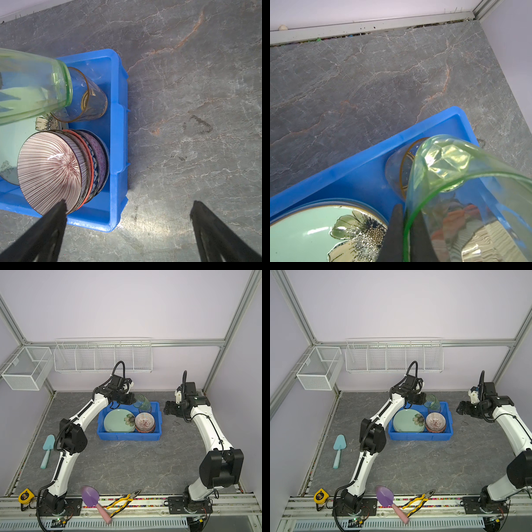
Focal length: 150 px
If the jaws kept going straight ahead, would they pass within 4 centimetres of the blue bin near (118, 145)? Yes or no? yes
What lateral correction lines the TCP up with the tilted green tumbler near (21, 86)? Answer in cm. 10.2 to the left
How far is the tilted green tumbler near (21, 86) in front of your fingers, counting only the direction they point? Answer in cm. 8.2
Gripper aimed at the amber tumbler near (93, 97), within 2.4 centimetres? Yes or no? no
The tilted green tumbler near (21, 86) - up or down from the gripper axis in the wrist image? up
